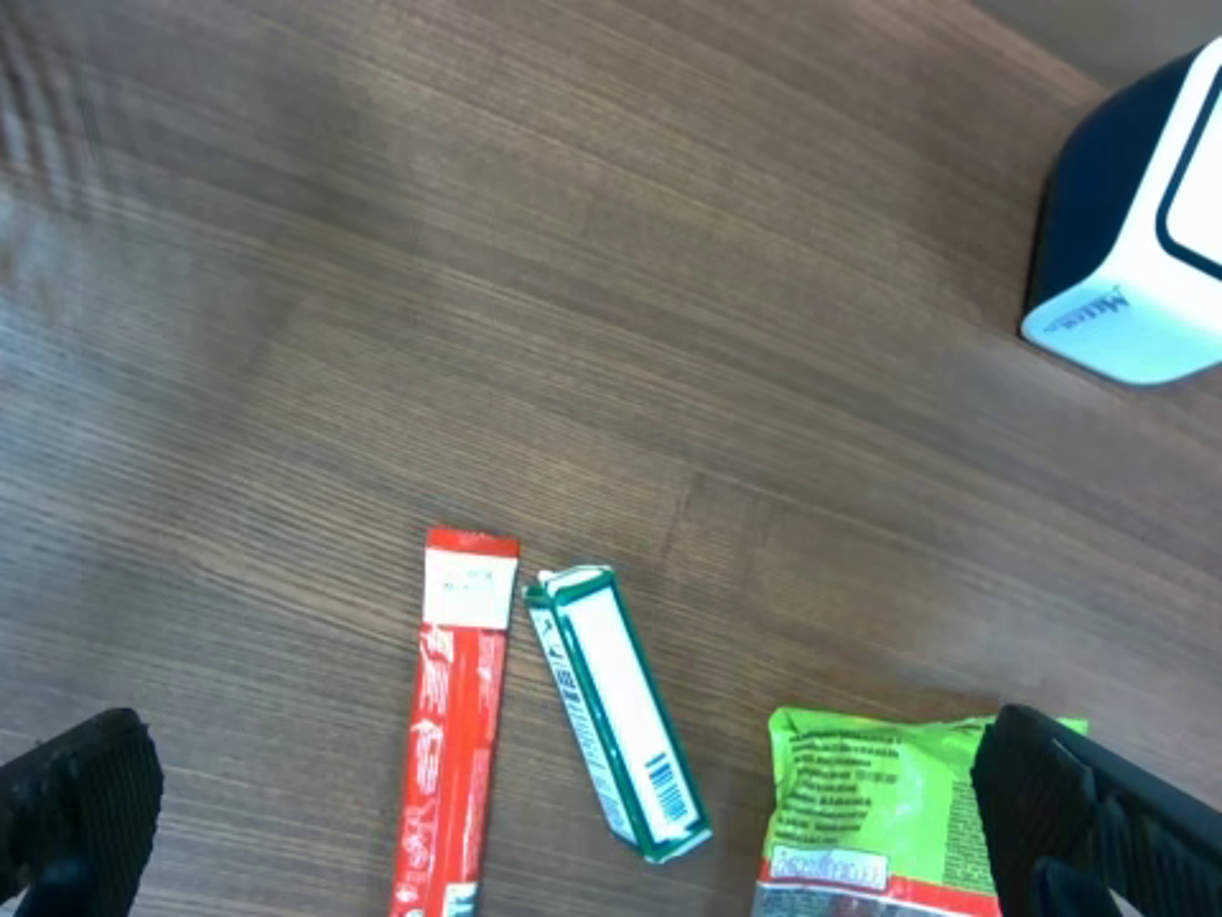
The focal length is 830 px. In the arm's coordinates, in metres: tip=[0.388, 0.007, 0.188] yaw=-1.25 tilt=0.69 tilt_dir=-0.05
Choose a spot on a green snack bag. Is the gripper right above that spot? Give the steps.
Green snack bag: at (871, 844)
Spot straight below the gripper: (401, 655)
Offset right in the image ≈ 0.173 m
Offset up in the image ≈ -0.068 m
Image right, in the arm's axes = (cos(yaw), sin(yaw)) = (cos(-1.25), sin(-1.25)) = (0.315, -0.949)
Image up, in the arm's axes = (-sin(yaw), cos(yaw)) = (0.949, 0.315)
Move = offset right × image right + offset up × image up = 0.173 × (0.315, -0.949) + (-0.068) × (0.949, 0.315) = (-0.010, -0.186) m
Goal = tip + move = (0.388, 0.007) + (-0.010, -0.186) = (0.378, -0.179) m
Distance to move = √((-0.010)² + (-0.186)²) = 0.186 m
Lined up (within 0.02 m)? 0.186 ≥ 0.02, so no
